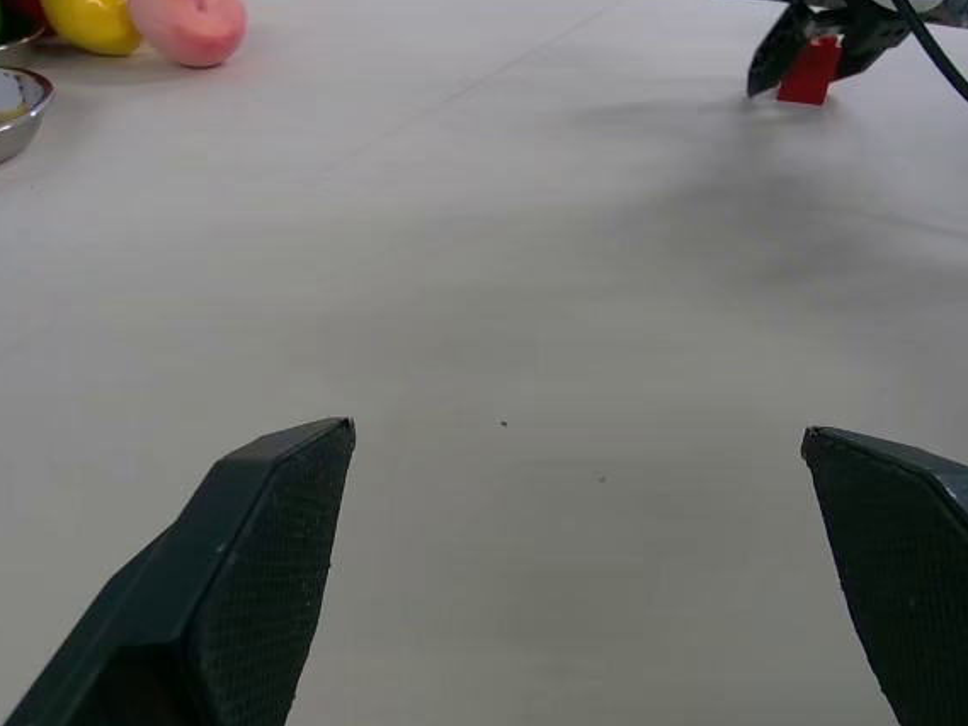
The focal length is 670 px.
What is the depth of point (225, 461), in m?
0.075
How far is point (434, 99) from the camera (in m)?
0.460
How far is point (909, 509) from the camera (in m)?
0.075
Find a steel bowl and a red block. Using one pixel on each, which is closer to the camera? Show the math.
Steel bowl: pixel (36, 85), depth ≈ 37.7 cm
Red block: pixel (812, 73), depth ≈ 41.8 cm
Depths: 37.7 < 41.8
Answer: steel bowl
